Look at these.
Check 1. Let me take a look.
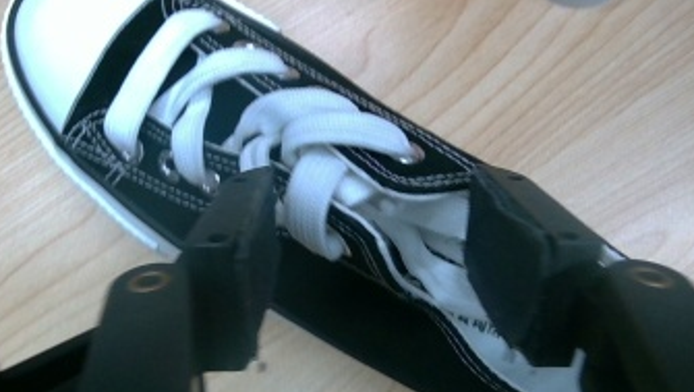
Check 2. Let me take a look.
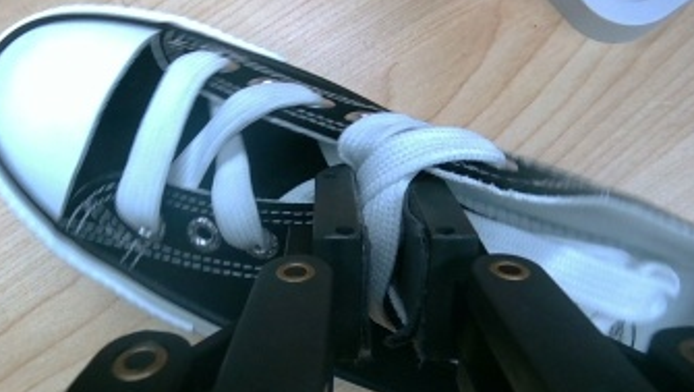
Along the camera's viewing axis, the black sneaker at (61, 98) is 144 mm out.
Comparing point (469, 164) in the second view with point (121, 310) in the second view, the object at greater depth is point (121, 310) in the second view.
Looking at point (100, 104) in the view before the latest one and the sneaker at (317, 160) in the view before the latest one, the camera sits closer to the sneaker at (317, 160) in the view before the latest one.
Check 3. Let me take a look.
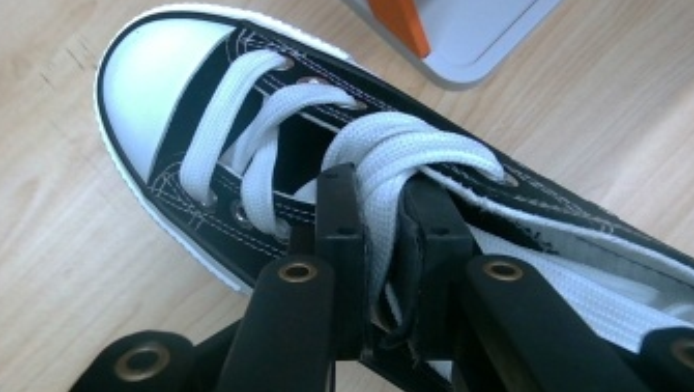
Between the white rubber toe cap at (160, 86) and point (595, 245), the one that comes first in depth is point (595, 245).
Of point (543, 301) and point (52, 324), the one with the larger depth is point (52, 324).
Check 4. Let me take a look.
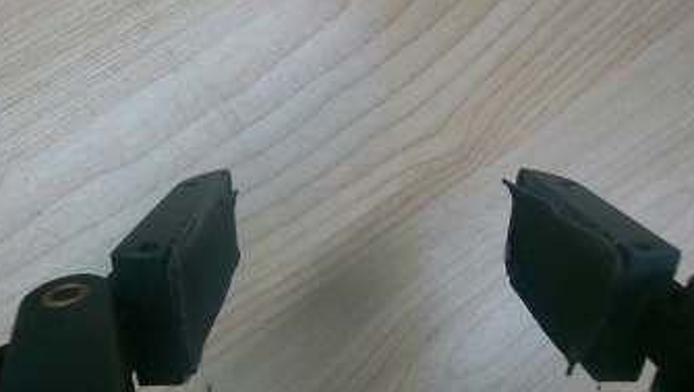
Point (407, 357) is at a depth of 139 mm.
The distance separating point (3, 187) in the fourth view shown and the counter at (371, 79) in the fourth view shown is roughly 125 mm.
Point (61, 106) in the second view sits 144 mm from the camera.
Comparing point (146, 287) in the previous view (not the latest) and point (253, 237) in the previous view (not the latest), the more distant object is point (146, 287) in the previous view (not the latest).
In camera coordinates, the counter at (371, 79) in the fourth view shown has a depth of 156 mm.
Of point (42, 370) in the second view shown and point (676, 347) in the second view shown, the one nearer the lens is point (676, 347) in the second view shown.
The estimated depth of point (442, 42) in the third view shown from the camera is 263 mm.
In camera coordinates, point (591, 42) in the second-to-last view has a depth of 266 mm.
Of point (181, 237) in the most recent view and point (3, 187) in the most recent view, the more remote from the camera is point (3, 187) in the most recent view.
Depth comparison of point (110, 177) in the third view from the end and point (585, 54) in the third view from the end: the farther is point (585, 54) in the third view from the end.
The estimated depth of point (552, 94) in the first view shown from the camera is 186 mm.
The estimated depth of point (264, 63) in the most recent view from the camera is 155 mm.
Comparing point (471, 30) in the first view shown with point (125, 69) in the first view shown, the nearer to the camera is point (125, 69) in the first view shown.
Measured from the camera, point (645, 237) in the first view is 177 mm away.
